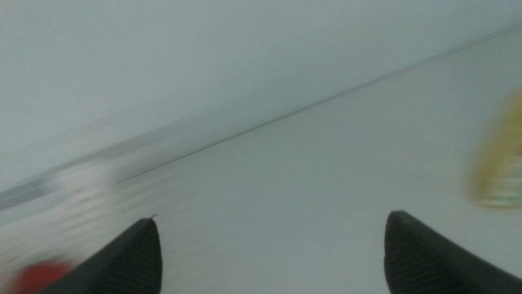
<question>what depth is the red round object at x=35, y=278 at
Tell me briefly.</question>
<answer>About 423mm from the camera.</answer>
